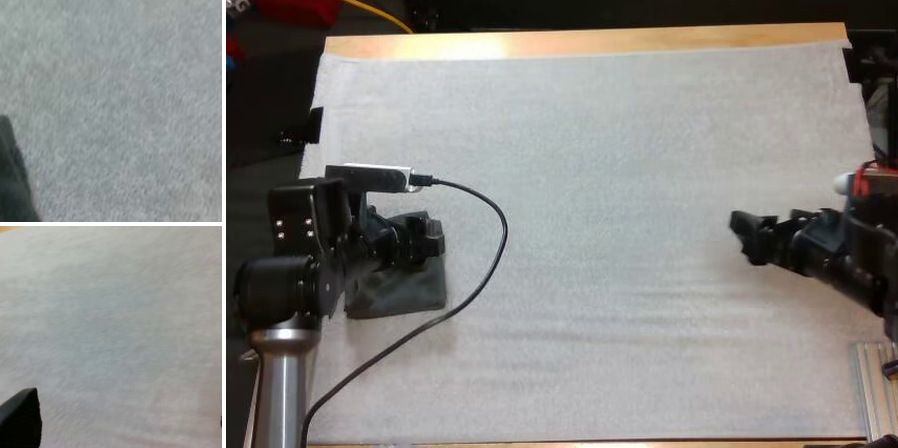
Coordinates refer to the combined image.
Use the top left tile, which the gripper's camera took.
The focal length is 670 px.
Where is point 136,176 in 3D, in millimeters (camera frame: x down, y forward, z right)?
(36, 363, 14)

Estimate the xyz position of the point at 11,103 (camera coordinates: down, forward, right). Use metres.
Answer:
(-0.004, 0.368, -0.055)

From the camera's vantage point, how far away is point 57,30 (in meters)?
0.384

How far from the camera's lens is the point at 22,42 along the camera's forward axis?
379mm

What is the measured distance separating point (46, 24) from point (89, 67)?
0.035 metres

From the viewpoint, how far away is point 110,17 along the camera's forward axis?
38.9 cm

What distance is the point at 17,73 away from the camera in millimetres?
374

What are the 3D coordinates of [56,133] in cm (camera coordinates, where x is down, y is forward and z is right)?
(1.2, 36.5, -3.0)

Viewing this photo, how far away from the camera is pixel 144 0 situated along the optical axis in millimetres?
395

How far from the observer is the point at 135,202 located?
0.359 metres

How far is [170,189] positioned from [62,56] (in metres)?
0.096

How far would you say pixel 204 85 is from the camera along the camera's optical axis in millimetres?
383

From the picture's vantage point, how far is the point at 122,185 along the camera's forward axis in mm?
361

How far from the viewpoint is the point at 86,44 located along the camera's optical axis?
38.3 cm

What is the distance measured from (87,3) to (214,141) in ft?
0.352

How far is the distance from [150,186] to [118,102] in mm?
50
